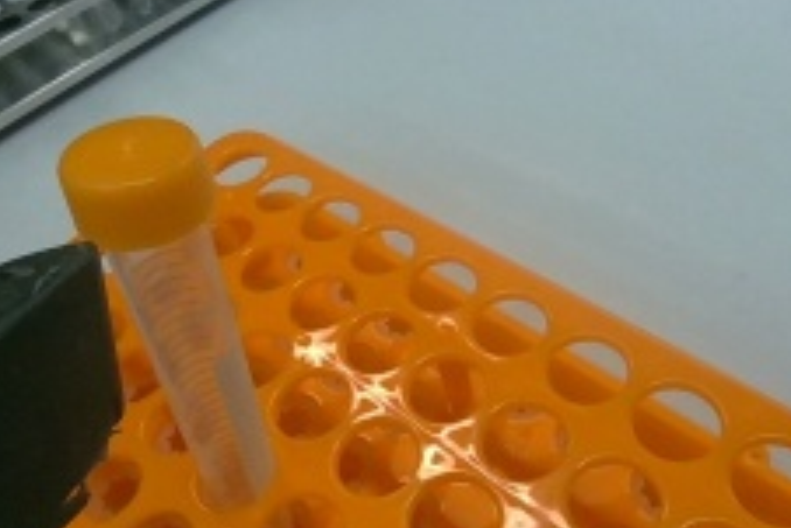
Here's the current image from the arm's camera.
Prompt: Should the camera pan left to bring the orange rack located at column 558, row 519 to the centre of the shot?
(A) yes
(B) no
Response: B

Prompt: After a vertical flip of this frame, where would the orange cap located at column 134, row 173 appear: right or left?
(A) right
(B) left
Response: B

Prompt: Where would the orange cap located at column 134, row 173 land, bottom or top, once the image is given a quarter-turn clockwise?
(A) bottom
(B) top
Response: B

